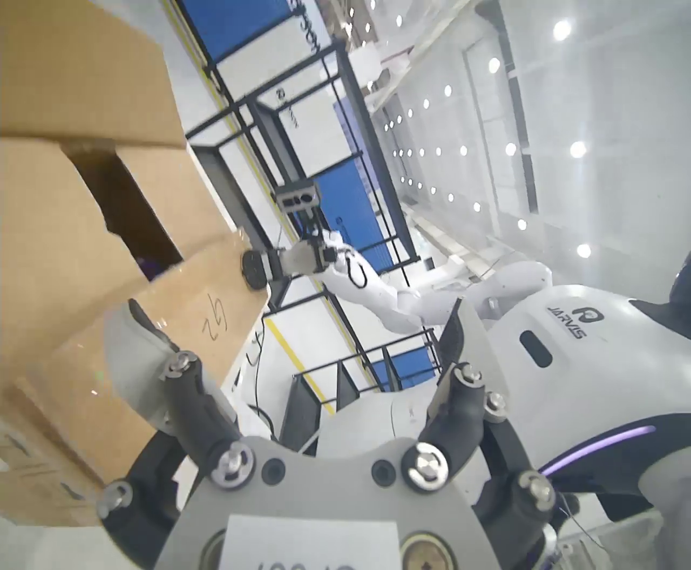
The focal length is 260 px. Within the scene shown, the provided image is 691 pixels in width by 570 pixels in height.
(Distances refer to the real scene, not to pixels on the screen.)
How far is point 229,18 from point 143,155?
10.313 feet

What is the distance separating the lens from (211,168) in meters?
1.15

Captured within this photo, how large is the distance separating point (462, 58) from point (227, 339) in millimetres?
6614

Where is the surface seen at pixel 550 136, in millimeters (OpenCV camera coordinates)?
(3675, -2543, 4033)

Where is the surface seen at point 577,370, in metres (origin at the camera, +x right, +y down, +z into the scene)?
(0.298, 0.097, 0.293)

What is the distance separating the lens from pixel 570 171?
4051mm

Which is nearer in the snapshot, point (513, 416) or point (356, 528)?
point (356, 528)

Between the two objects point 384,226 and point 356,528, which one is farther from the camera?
point 384,226

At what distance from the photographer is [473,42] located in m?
4.28

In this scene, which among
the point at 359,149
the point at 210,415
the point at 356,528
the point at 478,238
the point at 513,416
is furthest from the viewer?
the point at 478,238

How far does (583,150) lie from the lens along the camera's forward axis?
3.75m

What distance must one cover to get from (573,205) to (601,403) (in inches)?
228.81

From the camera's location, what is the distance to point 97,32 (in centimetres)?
18.7

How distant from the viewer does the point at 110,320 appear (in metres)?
0.09

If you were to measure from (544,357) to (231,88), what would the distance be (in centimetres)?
326.2

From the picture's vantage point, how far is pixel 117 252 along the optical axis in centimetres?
18.1

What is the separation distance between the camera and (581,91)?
3396 millimetres

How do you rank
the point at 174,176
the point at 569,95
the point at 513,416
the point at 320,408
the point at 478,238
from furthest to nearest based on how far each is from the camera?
1. the point at 478,238
2. the point at 569,95
3. the point at 320,408
4. the point at 513,416
5. the point at 174,176

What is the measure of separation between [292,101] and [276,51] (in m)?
1.90

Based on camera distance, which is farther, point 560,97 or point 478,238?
point 478,238

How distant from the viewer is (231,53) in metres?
2.35

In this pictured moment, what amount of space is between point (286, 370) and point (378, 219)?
6.664 feet

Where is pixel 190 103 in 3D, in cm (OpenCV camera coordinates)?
(-109.7, -146.6, 195.1)
